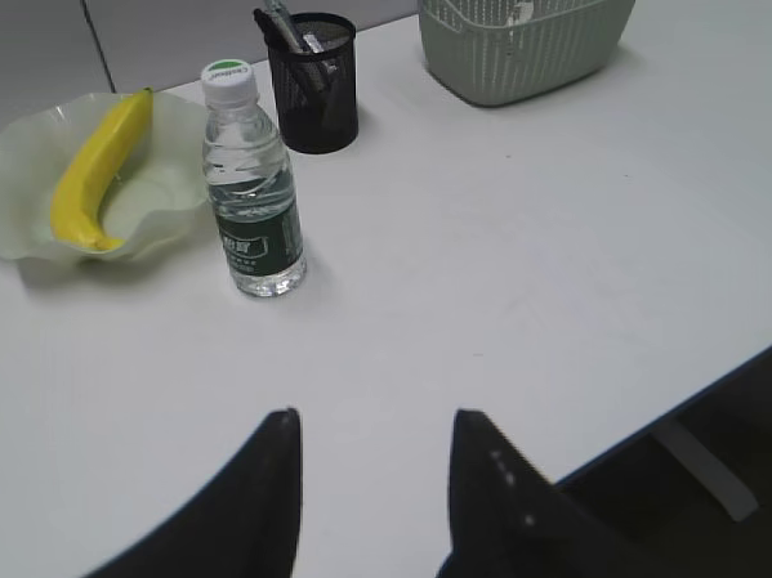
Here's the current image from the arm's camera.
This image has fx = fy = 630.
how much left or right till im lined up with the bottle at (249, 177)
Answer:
Looks like 75 mm left.
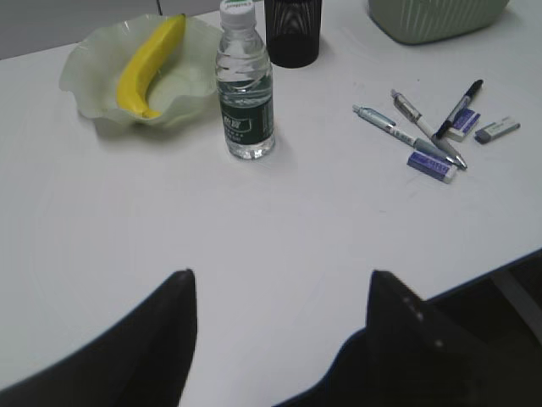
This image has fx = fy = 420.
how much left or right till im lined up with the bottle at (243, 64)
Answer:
Looks like 31 mm left.
